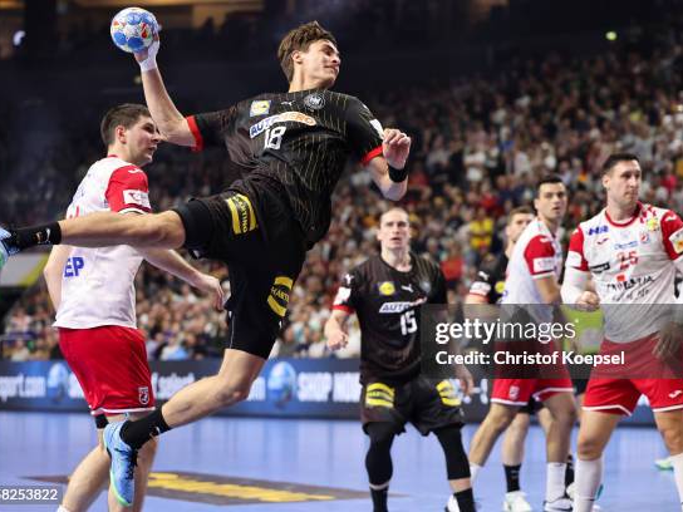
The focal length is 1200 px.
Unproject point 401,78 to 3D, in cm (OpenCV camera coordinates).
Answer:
(160, -475, 3197)

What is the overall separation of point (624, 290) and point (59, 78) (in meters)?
29.8

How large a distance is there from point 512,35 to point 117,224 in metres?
25.9

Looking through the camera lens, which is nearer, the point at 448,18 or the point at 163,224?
the point at 163,224

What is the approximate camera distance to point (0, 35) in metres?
35.4

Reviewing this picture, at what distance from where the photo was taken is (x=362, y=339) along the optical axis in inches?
372

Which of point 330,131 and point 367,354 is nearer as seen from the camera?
point 330,131

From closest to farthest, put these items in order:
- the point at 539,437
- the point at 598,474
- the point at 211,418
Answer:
the point at 598,474 < the point at 539,437 < the point at 211,418

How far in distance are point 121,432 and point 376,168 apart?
1979 mm

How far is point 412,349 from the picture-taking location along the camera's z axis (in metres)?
9.23

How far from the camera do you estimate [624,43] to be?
26994mm

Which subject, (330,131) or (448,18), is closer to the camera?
(330,131)

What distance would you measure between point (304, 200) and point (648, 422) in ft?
41.0

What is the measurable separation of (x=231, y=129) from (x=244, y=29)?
2769cm

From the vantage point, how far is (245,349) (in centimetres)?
627

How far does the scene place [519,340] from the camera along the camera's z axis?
961cm

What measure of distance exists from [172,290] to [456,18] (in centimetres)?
1134

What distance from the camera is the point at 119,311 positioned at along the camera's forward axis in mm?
7031

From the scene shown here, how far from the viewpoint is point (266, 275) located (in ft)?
20.6

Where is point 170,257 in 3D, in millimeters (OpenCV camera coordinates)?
(-960, 11, 6704)

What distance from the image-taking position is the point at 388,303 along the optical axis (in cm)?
935

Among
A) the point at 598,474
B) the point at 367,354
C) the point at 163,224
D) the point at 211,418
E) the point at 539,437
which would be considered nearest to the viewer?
the point at 163,224

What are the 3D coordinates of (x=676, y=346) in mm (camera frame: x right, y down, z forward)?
(2114, 575, 7537)
